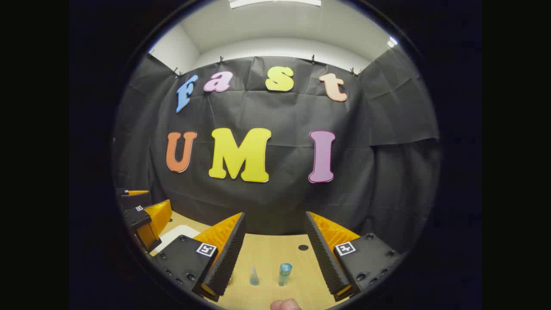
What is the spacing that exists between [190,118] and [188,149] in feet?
0.690

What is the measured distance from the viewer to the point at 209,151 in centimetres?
67.8

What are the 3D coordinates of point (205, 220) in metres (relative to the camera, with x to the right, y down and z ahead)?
(-0.407, 0.356, 0.723)

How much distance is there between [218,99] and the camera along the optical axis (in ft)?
2.046

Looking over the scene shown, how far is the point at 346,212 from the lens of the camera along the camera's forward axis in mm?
710

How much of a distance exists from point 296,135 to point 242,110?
30.1cm

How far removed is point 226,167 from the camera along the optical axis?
67.2cm

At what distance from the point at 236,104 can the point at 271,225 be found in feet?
2.430

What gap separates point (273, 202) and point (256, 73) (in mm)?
783

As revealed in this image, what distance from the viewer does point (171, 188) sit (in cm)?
66.5

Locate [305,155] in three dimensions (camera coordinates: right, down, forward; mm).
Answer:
(151, -71, 655)

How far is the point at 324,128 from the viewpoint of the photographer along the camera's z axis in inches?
25.10

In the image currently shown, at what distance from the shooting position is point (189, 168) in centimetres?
68.7

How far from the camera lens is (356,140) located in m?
0.659

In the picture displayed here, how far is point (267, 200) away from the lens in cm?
68.6

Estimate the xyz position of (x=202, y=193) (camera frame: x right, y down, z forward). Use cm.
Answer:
(-39.0, 16.0, 70.2)

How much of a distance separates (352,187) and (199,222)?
0.921 m

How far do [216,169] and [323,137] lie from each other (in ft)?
1.812
